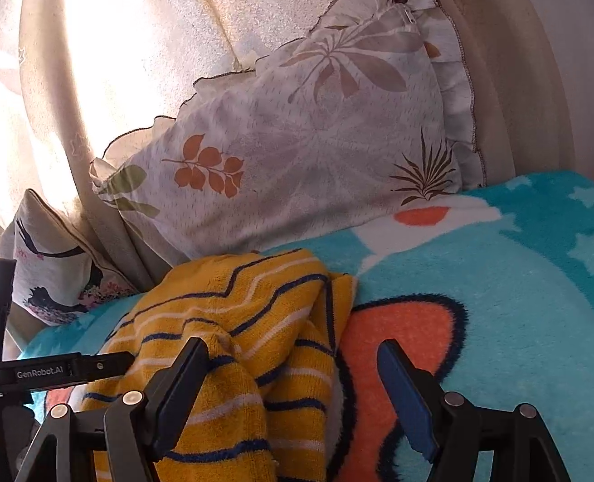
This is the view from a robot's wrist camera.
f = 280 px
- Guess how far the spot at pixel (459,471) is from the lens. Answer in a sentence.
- It's roughly 3.8 cm from the lens.
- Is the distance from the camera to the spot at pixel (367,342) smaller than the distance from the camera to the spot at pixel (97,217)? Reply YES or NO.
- YES
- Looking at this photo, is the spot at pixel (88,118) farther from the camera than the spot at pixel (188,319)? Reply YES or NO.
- YES
